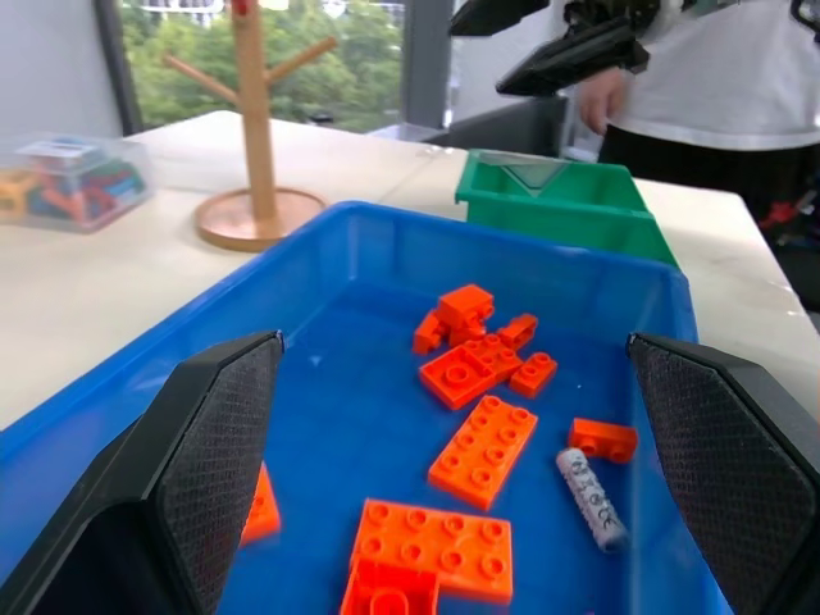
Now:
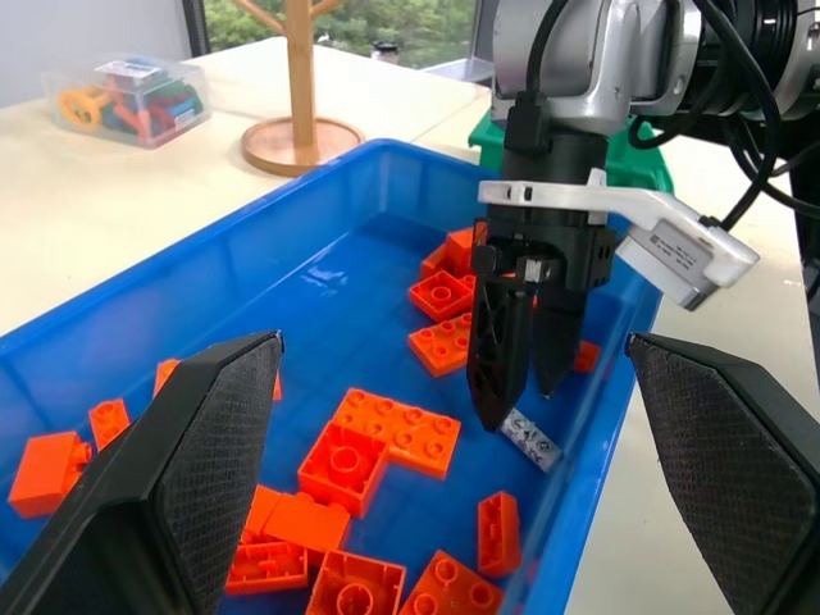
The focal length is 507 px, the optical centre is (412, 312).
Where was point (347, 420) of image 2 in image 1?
[375, 547]
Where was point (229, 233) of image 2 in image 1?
[201, 324]
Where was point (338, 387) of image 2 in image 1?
[351, 498]
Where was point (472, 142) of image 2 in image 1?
[458, 198]
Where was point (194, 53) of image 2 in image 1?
[126, 131]
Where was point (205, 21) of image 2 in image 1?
[137, 99]
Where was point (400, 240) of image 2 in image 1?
[387, 310]
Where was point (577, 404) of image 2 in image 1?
[630, 480]
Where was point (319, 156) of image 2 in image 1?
[283, 228]
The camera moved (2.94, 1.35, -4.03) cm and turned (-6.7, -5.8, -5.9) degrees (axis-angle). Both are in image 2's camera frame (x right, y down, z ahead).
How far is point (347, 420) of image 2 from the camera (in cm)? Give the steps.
Match in image 1: (375, 547)
Lens distortion: small
Without the rotation = (375, 547) rotated by (6.7, 5.8, 5.9) degrees = (407, 475)
Disparity in x = 407 - 347 = 60 px
Pixels from centre = 407 - 412 = -5 px
Depth = (focal length * move right - pixels from centre * move ahead) / disparity = (507 * 2.94 - (-5) * (-4.03)) / 60 = (1490.58 - 20.15) / 60 = 1470.43 / 60 = 24.5 cm
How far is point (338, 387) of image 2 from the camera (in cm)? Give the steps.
Match in image 1: (351, 498)
Lens distortion: small
Without the rotation = (351, 498) rotated by (6.7, 5.8, 5.9) degrees = (389, 428)
Disparity in x = 389 - 338 = 51 px
Pixels from centre = 389 - 412 = -23 px
Depth = (focal length * move right - pixels from centre * move ahead) / disparity = (507 * 2.94 - (-23) * (-4.03)) / 51 = (1490.58 - 92.69) / 51 = 1397.89 / 51 = 27.4 cm
